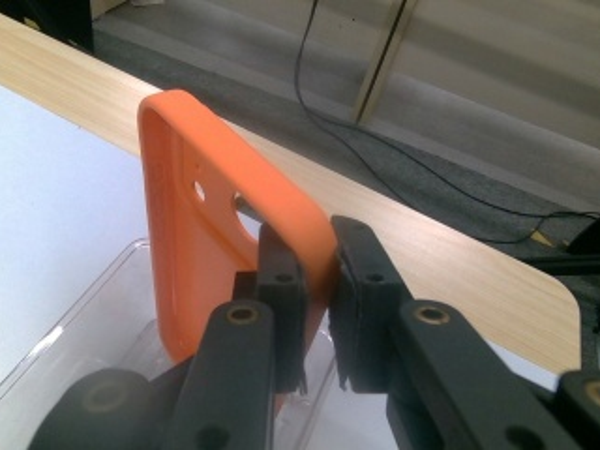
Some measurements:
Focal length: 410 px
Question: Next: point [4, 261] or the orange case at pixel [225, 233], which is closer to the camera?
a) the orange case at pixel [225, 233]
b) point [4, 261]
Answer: a)

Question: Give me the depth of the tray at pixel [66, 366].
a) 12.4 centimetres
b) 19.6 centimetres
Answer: b)

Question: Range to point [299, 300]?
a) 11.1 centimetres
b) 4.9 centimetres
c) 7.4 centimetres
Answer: c)

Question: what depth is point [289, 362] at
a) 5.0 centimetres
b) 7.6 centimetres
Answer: b)

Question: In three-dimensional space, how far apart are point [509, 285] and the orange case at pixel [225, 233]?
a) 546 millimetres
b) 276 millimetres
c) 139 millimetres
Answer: b)

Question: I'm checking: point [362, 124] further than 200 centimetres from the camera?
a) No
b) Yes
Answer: a)

